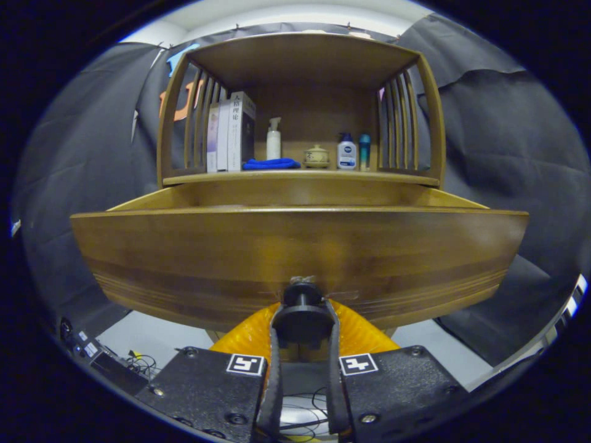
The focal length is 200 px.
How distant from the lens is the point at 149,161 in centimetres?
94.3

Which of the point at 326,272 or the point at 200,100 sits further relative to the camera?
the point at 200,100

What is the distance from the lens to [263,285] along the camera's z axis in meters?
0.132

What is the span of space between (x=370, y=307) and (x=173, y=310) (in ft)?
0.603

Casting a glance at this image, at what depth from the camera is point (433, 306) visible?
0.143m

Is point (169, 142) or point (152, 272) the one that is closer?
point (152, 272)

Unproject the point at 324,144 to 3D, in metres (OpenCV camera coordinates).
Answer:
(0.096, -0.310, 0.639)

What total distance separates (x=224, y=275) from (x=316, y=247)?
70 millimetres

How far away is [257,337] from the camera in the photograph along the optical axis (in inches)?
3.43

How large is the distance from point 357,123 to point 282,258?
678 millimetres

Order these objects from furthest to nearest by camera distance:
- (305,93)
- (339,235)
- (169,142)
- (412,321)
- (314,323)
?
(305,93) → (169,142) → (412,321) → (339,235) → (314,323)

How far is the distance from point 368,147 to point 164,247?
669mm

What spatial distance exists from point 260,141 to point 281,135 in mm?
78

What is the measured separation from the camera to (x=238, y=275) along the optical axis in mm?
130

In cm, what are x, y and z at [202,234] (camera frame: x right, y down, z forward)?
(-6.0, 0.9, 11.8)

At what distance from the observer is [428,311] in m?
0.145

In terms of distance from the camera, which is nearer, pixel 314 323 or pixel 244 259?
pixel 314 323

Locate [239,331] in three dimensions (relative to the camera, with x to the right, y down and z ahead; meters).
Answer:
(-0.033, 0.070, 0.091)

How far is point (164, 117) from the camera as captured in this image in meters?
0.279

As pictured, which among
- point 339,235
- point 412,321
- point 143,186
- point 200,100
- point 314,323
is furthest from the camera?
point 143,186

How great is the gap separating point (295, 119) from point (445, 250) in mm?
665

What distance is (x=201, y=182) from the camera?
0.357m

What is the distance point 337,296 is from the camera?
0.438ft
